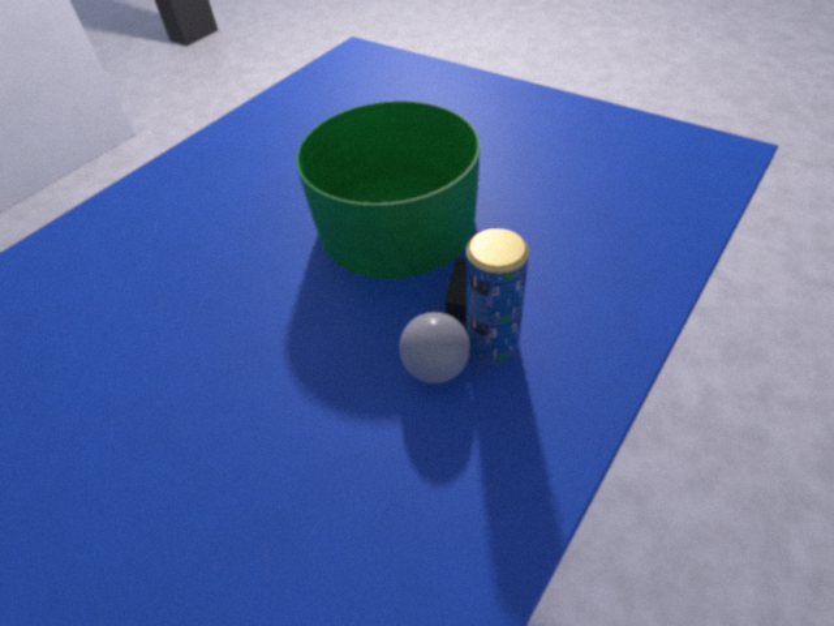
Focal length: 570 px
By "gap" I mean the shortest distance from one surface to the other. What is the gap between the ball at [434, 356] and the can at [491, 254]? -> about 0.5 cm
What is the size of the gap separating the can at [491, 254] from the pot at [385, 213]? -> about 9.4 cm
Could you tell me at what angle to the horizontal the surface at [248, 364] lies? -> about 0 deg
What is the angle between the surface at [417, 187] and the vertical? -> about 90 deg
